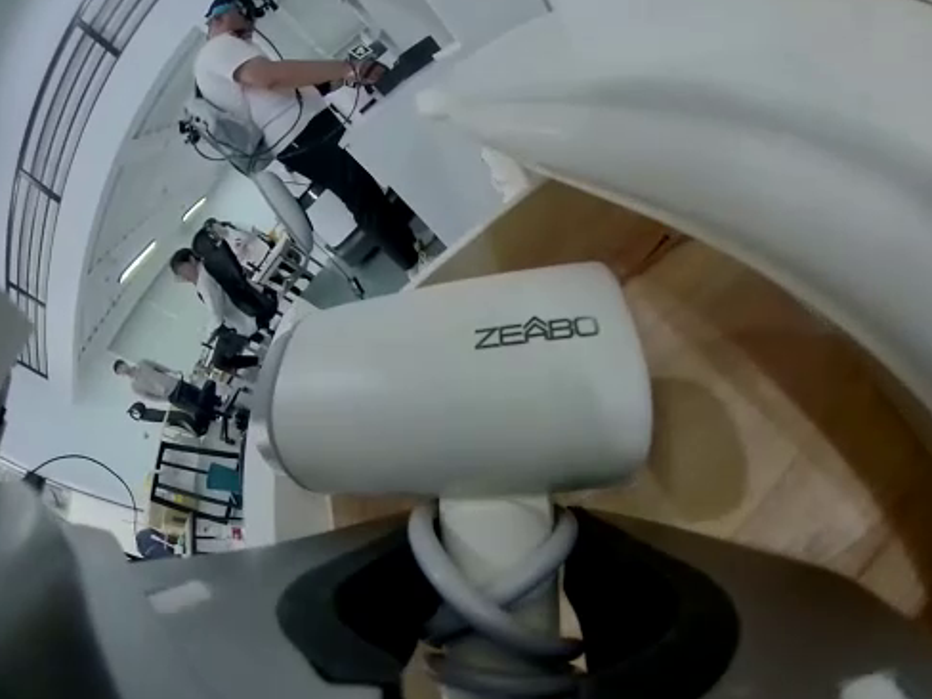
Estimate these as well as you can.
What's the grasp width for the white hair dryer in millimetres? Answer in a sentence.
That'd be about 64mm.
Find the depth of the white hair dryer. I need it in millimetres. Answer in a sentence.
It's about 72mm away.
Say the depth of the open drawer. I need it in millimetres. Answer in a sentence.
The depth is 107mm.
